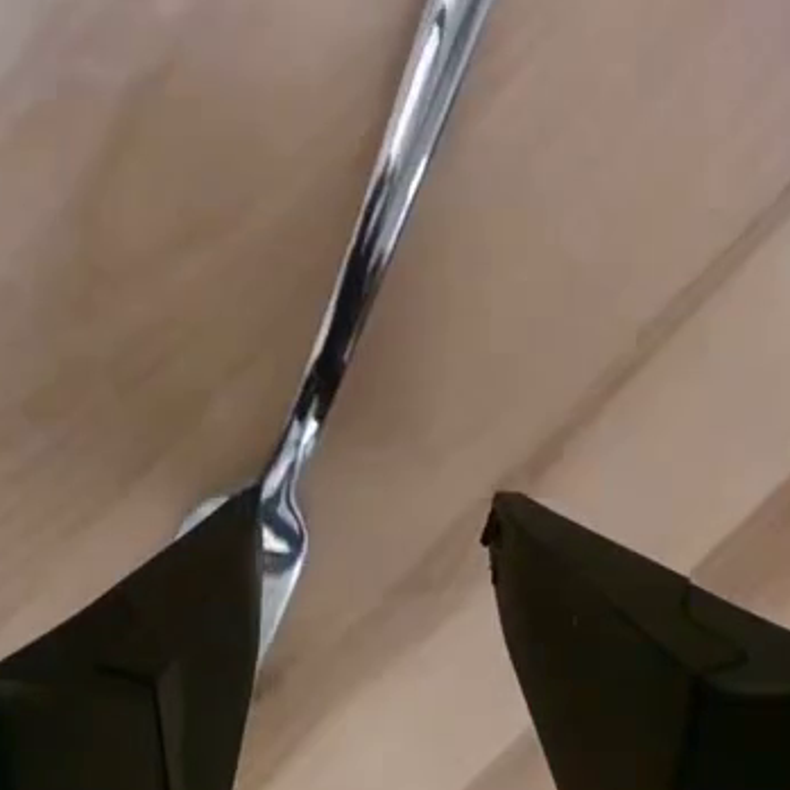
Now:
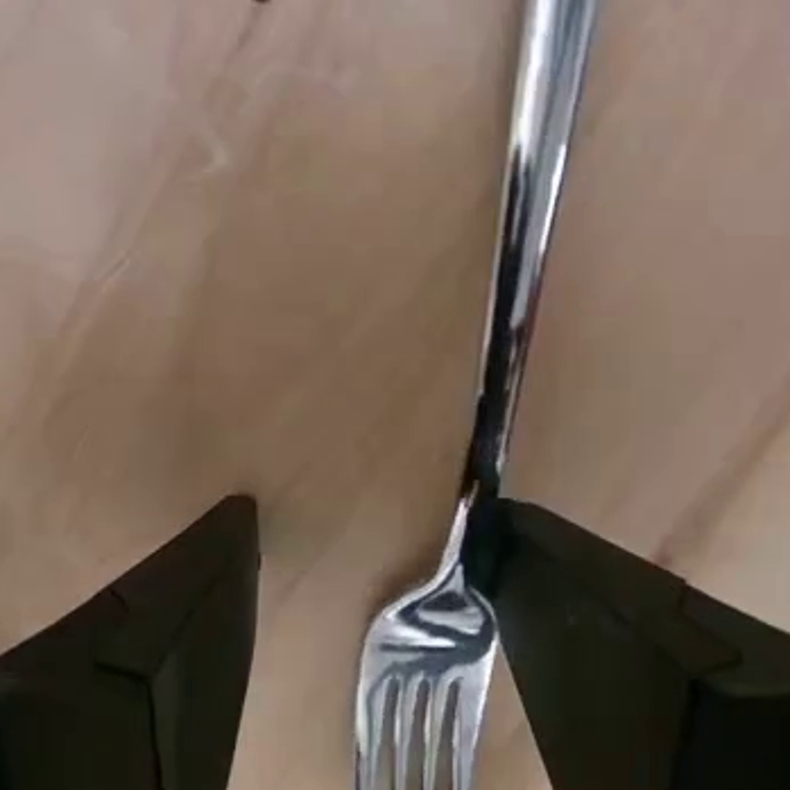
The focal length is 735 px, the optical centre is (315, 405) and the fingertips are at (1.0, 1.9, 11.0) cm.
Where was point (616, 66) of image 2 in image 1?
[499, 65]
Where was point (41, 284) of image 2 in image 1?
out of view
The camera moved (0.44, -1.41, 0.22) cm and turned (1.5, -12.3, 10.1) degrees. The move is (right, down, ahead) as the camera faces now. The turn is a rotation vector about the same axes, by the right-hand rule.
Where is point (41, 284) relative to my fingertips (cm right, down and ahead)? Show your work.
Match in image 1: out of view, so can't triangulate
Depth ~ 9.4 cm
Right of the camera = (x - centre x) * depth / focal length = (41 - 315) * 9.4 / 735 = -3.5 cm
Down from the camera = (y - centre y) * depth / focal length = (284 - 405) * 9.4 / 735 = -1.5 cm
From the fingertips = (right, down, depth) - fingertips = (-3.5, -1.5, 9.4) - (1.0, 1.9, 11.0) = (-4.5, -3.4, -1.6) cm
If I closed now, would that point be between the fingertips? no
